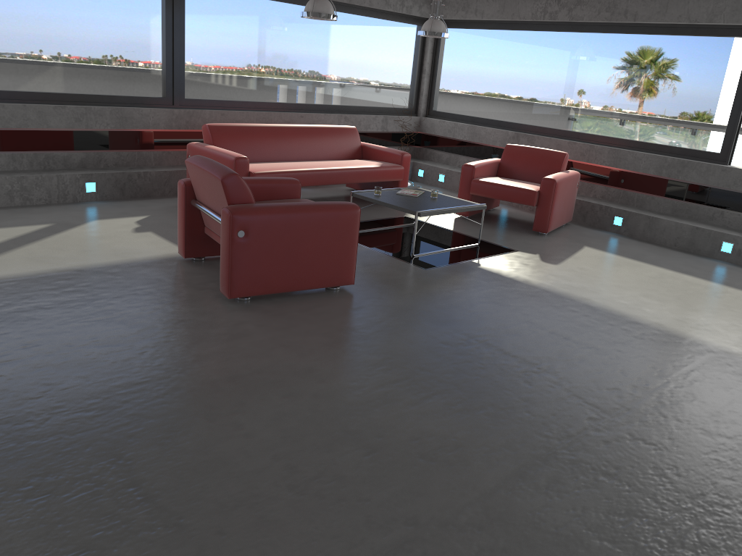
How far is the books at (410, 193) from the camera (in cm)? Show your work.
Edge pixels: (397, 191), (423, 193)
Physical size ~ 27.7 cm
Size in pixels = sqrt((423 - 397)**2 + (193 - 191)**2) = 26 px
Focal length ~ 640 px
Distance = focal length * physical size / size in pixels = 640 * 27.7 / 26 = 681.8 cm
